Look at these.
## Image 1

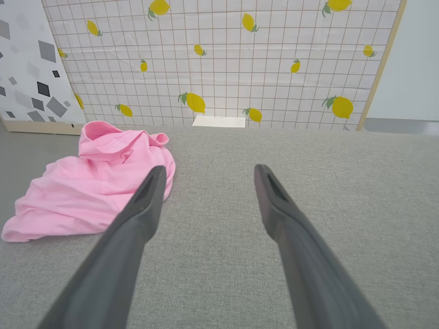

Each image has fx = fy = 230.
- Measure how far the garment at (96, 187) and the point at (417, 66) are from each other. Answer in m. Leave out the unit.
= 1.255
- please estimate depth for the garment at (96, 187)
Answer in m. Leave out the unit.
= 0.248
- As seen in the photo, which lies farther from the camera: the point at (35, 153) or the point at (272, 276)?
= point at (35, 153)
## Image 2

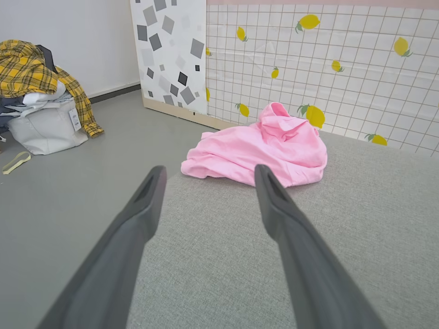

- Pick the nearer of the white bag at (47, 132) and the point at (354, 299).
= point at (354, 299)
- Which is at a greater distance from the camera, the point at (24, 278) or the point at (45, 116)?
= point at (45, 116)
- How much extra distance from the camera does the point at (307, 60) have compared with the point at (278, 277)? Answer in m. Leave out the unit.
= 0.652
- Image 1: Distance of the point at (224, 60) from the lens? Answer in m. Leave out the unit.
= 0.823
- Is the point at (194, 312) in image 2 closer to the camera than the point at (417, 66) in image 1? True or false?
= True
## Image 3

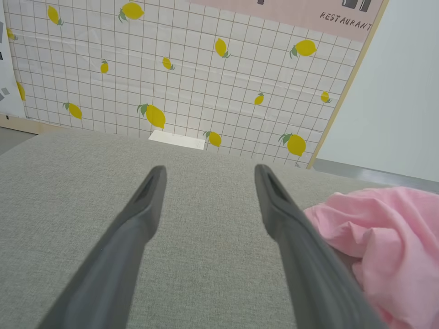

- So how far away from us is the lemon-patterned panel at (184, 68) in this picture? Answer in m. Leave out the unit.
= 0.778
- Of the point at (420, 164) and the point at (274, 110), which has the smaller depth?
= point at (274, 110)
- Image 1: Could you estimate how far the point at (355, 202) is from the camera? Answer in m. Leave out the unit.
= 0.287
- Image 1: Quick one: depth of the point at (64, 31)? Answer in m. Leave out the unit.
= 0.792
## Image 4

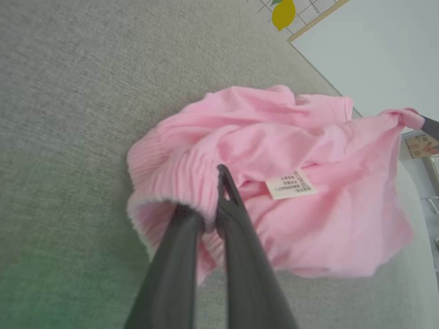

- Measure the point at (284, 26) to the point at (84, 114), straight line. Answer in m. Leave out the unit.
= 0.823
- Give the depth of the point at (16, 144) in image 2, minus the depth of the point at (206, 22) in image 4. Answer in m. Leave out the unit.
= 0.950
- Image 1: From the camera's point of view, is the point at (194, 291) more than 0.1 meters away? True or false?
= True
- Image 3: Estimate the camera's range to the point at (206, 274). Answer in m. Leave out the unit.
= 0.204
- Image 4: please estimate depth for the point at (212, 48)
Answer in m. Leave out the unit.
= 0.166
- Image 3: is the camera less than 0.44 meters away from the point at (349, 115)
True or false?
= False
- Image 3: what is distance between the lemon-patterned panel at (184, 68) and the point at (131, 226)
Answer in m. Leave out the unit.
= 0.801
